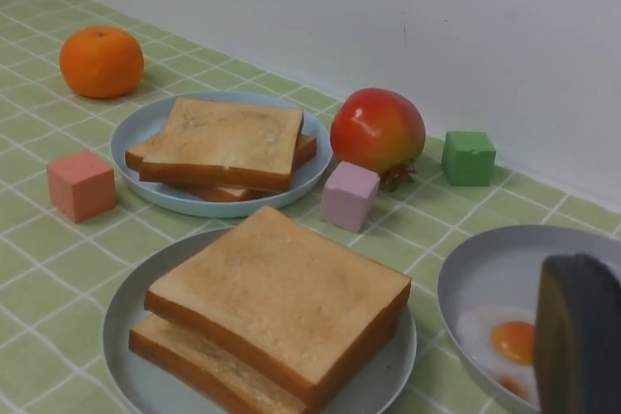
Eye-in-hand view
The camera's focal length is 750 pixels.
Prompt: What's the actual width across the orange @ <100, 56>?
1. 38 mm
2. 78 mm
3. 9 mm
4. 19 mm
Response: 2.

